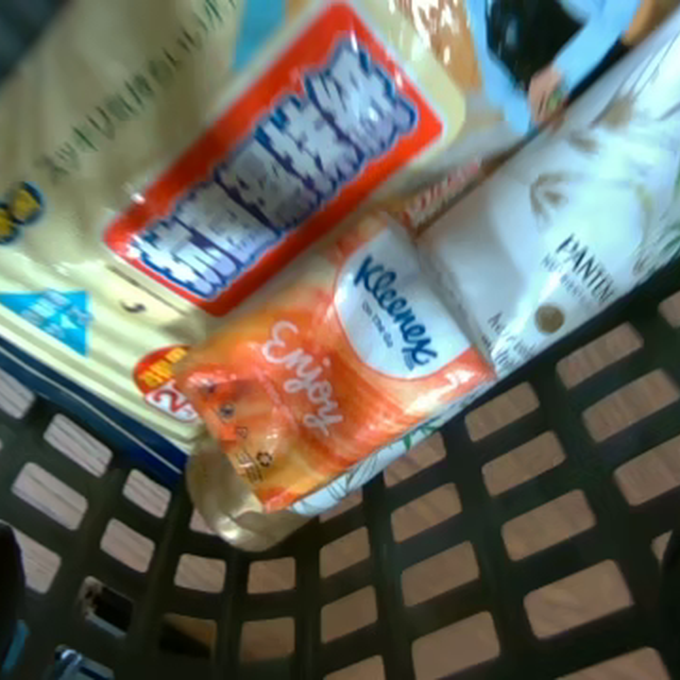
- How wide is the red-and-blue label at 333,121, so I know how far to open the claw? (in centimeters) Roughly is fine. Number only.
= 4
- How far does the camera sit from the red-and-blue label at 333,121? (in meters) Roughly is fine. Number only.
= 0.15
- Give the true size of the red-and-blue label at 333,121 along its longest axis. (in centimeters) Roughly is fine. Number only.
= 8
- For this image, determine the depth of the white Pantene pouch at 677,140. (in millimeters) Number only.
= 164
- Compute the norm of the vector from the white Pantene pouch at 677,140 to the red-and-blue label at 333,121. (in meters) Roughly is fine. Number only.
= 0.09
